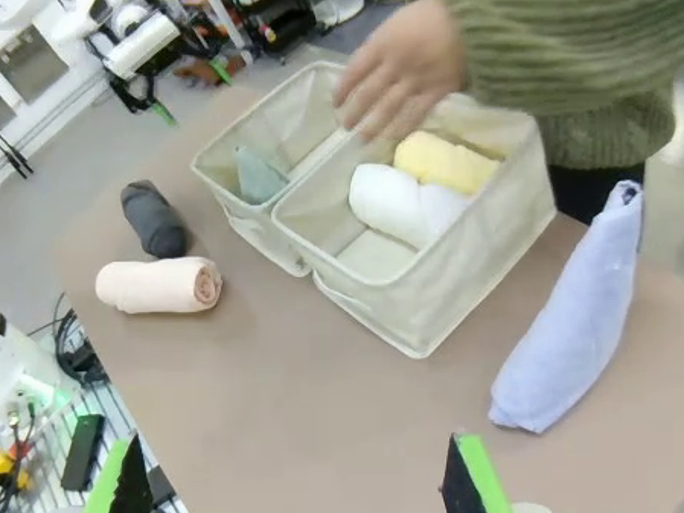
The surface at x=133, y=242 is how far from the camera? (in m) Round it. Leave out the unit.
0.99
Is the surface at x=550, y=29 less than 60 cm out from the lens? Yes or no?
Yes
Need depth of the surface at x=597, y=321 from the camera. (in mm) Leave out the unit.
478
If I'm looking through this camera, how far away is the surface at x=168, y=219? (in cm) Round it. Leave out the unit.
88
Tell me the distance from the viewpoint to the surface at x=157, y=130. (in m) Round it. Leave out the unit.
3.21
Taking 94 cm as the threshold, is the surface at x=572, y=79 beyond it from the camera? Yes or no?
No
